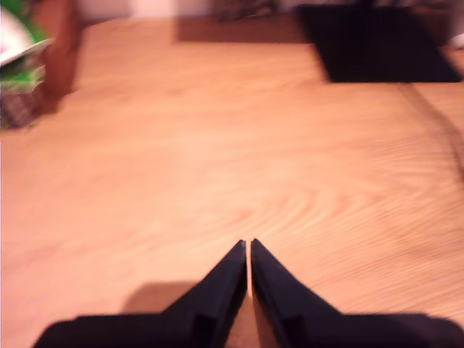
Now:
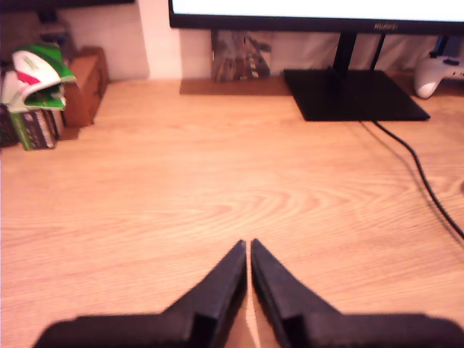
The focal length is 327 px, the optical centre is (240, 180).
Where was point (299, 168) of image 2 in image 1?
[325, 152]
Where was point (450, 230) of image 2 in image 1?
out of view
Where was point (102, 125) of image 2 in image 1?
[87, 91]
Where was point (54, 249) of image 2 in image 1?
[54, 275]
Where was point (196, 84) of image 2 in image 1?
[194, 25]
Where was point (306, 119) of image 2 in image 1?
[329, 81]
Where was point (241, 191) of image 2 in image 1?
[261, 186]
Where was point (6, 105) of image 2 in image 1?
out of view
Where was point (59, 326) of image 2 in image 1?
on the gripper
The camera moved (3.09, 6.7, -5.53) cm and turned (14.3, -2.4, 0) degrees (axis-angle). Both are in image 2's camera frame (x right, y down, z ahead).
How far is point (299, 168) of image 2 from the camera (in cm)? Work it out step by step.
Match in image 1: (325, 152)
Lens distortion: small
Corrected for the turn = (325, 152) rotated by (-14.3, 2.4, 0) degrees = (341, 234)
Disparity in y = 234 − 168 = 66 px
Pixels from centre = 234 − 180 = 54 px
Depth = (focal length × move down − pixels from centre × move ahead) / disparity = (327 × 6.7 − 54 × (-5.53)) / 66 = (2190.9 − (-298.62)) / 66 = 2489.52 / 66 = 37.7 cm
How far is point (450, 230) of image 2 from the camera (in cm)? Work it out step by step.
Match in image 1: out of view, so can't triangulate
Estimated depth ≈ 30.8 cm
